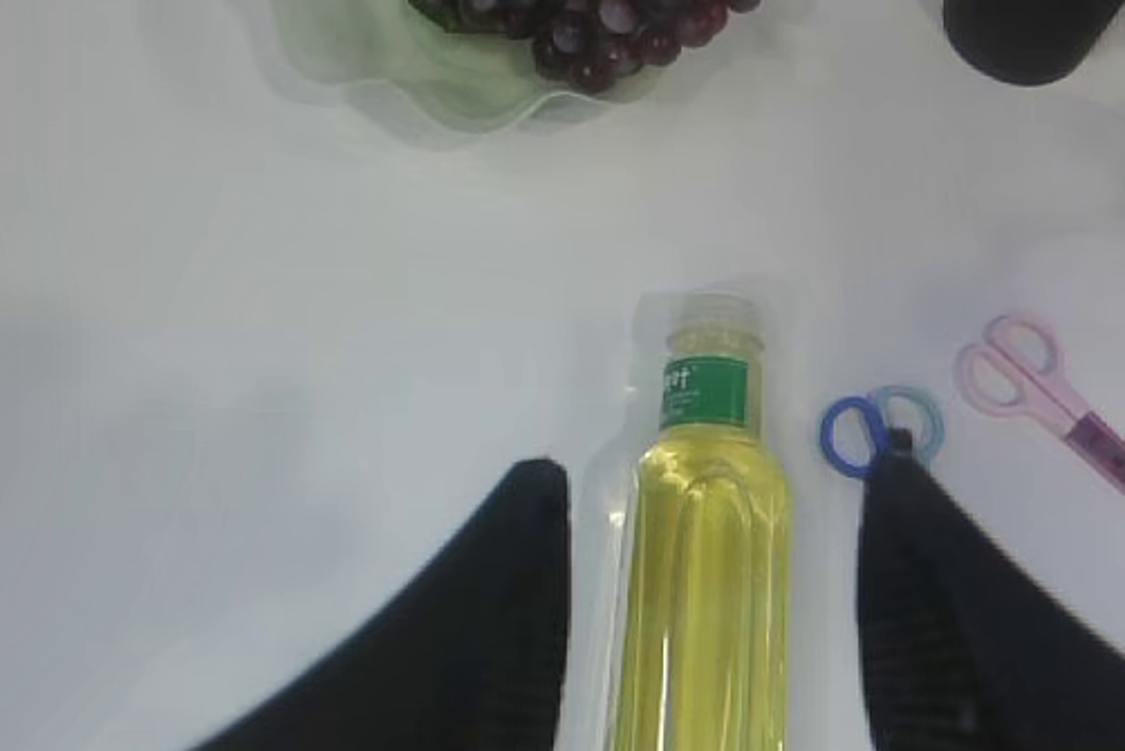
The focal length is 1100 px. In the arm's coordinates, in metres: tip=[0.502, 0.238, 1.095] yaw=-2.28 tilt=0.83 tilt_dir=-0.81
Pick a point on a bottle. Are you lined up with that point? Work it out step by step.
Bottle: pixel (698, 711)
Where the gripper would land, going straight down: (603, 720)
Offset right in the image: about 0.032 m
Offset up in the image: about 0.001 m
Image right, in the arm's axes = (cos(yaw), sin(yaw)) = (cos(-2.28), sin(-2.28)) = (-0.651, -0.759)
Image up, in the arm's axes = (-sin(yaw), cos(yaw)) = (0.759, -0.651)
Move = offset right * image right + offset up * image up = 0.032 * (-0.651, -0.759) + 0.001 * (0.759, -0.651) = (-0.020, -0.025) m
New position = tip + move = (0.502, 0.238) + (-0.020, -0.025) = (0.482, 0.213) m
Length of the move = sqrt((-0.020)^2 + (-0.025)^2) = 0.032 m
Lined up (within 0.02 m)? 0.032 >= 0.02, so no
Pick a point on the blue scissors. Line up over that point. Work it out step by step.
Blue scissors: pixel (870, 404)
Where the gripper would land, going straight down: (603, 720)
Offset right in the image: about 0.110 m
Offset up in the image: about 0.126 m
Image right, in the arm's axes = (cos(yaw), sin(yaw)) = (cos(-2.28), sin(-2.28)) = (-0.651, -0.759)
Image up, in the arm's axes = (-sin(yaw), cos(yaw)) = (0.759, -0.651)
Move = offset right * image right + offset up * image up = 0.110 * (-0.651, -0.759) + 0.126 * (0.759, -0.651) = (0.024, -0.166) m
New position = tip + move = (0.502, 0.238) + (0.024, -0.166) = (0.526, 0.072) m
Length of the move = sqrt(0.024^2 + (-0.166)^2) = 0.168 m
Already lined up (within 0.02 m)? 0.168 >= 0.02, so no
